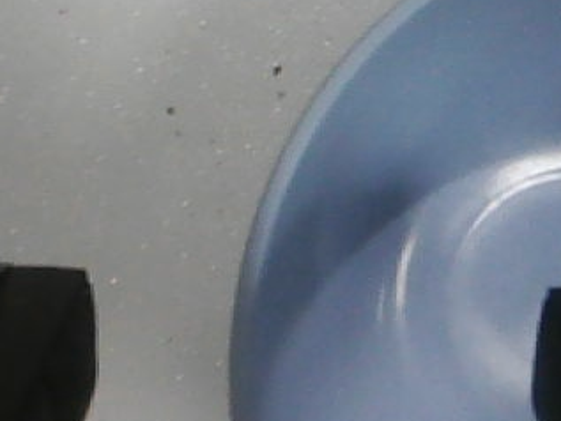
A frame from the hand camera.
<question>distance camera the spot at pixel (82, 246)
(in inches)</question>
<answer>7.2 inches</answer>
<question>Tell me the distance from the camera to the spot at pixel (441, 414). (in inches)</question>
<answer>7.0 inches</answer>
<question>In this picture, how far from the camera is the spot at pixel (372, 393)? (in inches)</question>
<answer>6.8 inches</answer>
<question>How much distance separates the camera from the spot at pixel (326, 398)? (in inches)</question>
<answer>6.3 inches</answer>
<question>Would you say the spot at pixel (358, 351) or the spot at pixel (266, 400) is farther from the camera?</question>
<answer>the spot at pixel (358, 351)</answer>
